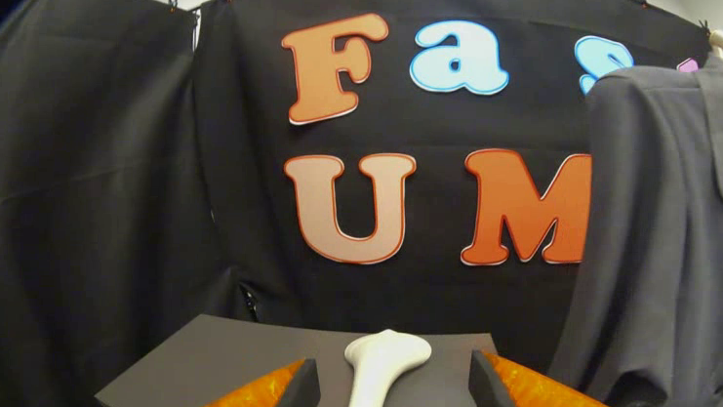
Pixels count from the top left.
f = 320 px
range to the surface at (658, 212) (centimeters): 14.1
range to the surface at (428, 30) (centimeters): 74.2
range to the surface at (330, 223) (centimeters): 86.9
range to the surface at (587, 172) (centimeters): 63.7
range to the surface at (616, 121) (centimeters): 17.5
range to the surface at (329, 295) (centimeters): 90.4
